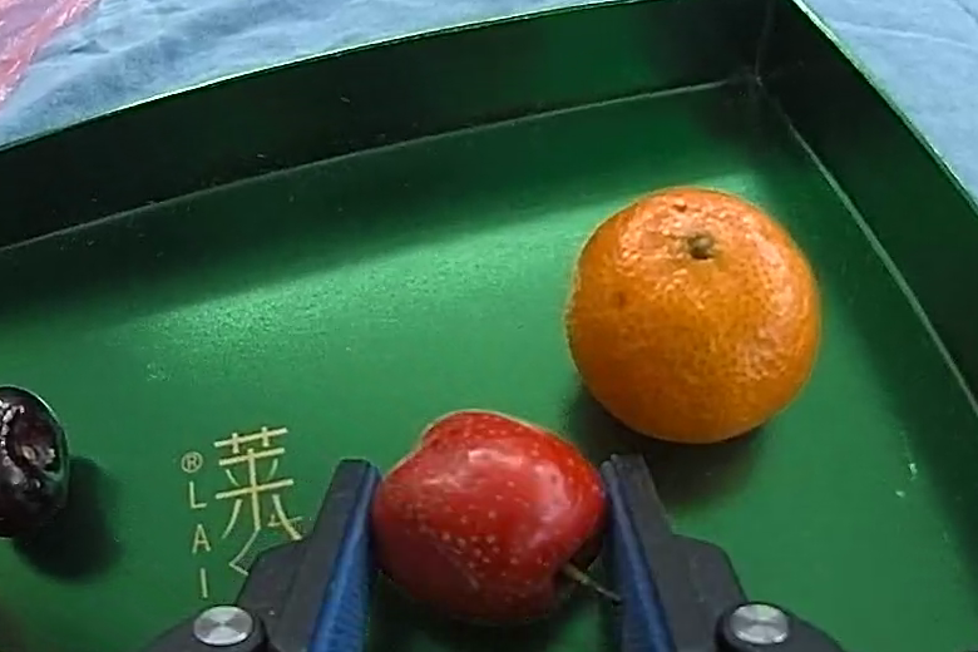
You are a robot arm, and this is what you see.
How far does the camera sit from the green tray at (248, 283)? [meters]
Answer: The depth is 0.171 m.
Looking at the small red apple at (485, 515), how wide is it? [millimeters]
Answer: About 29 mm.
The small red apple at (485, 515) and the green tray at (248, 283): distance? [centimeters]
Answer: Roughly 9.3 cm in a straight line.
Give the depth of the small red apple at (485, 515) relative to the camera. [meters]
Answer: About 0.101 m from the camera.
